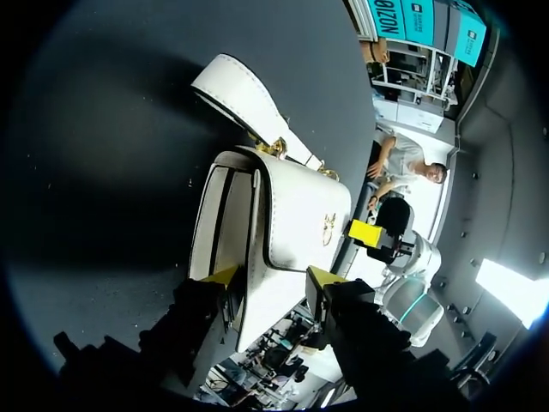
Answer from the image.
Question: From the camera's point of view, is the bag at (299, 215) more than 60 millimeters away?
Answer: Yes

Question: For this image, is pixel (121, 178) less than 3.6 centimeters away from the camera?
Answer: No

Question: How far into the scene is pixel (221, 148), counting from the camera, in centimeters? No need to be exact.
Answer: Its depth is about 11 centimeters.

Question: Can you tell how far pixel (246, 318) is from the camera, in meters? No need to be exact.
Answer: It's 0.09 meters away.

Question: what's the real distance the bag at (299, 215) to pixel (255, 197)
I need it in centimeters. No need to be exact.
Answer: My estimate is 4 centimeters.

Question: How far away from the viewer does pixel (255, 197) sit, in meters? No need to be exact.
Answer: Somewhere near 0.09 meters.

